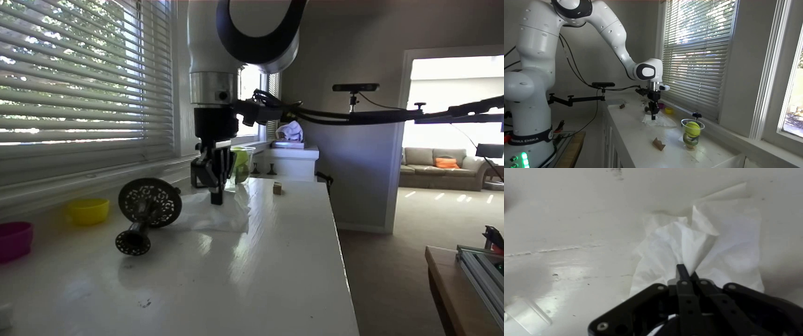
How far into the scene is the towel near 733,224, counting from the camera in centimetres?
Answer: 16.4 cm.
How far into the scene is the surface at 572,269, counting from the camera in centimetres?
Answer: 20.1 cm.
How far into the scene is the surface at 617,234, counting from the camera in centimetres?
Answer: 18.1 cm.
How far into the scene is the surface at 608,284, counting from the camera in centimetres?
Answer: 20.5 cm.
